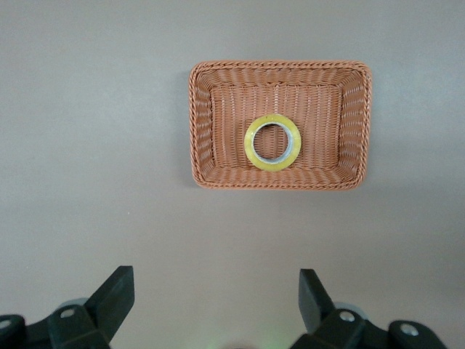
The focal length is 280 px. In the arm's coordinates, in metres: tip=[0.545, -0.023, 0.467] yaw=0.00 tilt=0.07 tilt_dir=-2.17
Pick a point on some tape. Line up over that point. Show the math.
Tape: pixel (272, 165)
Where the gripper would land: (238, 176)
Gap right in the picture ≈ 0.070 m
Gap up in the picture ≈ 0.023 m
Picture right, in the arm's axes = (cos(yaw), sin(yaw)) = (cos(0.00), sin(0.00)) = (1.000, 0.000)
Picture up, in the arm's axes = (-sin(yaw), cos(yaw)) = (0.000, 1.000)
Move = gap right × picture right + gap up × picture up = 0.070 × (1.000, 0.000) + 0.023 × (0.000, 1.000) = (0.070, 0.023) m
Target = tip + move = (0.545, -0.023) + (0.070, 0.023) = (0.615, 0.000) m
Length of the move = √(0.070² + 0.023²) = 0.074 m
Lined up before moving (within 0.02 m)? 0.074 ≥ 0.02, so no
